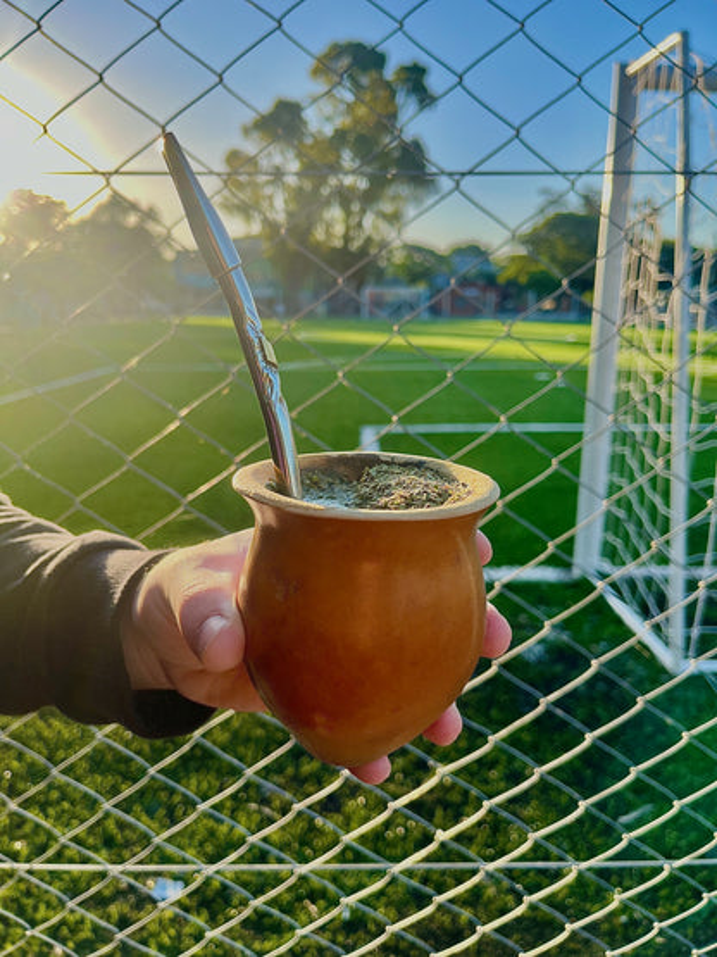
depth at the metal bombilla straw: 40 centimeters
